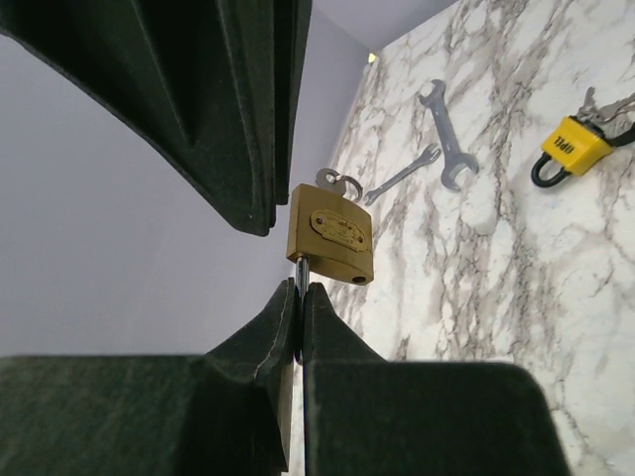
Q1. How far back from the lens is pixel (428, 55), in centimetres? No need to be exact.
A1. 65 centimeters

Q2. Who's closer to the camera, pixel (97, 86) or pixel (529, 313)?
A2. pixel (97, 86)

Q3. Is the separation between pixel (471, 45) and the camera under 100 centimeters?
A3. yes

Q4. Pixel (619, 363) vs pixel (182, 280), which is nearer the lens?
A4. pixel (619, 363)

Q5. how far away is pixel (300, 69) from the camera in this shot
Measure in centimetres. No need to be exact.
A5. 12 centimeters

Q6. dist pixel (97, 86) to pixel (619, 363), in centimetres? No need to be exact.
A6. 35 centimeters

